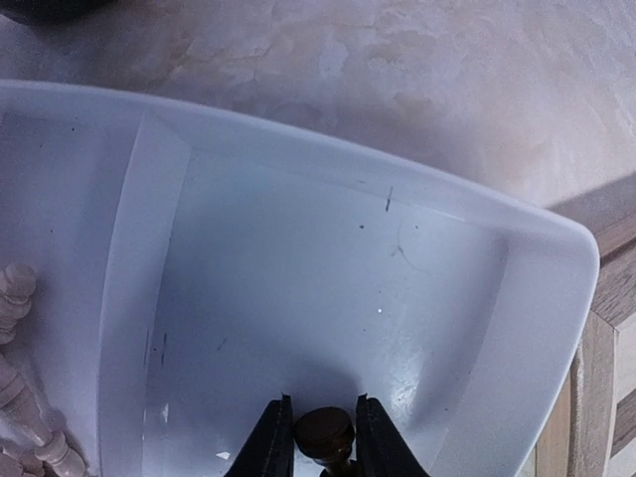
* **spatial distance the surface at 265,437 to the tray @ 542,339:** 7.1 cm
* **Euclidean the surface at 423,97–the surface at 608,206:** 8.8 cm
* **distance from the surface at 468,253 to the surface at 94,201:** 11.1 cm
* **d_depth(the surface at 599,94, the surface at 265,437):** 3.1 cm
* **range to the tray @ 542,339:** 7.3 cm
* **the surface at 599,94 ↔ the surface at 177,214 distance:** 16.3 cm
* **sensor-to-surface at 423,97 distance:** 9.7 cm
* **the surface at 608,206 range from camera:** 10.5 cm
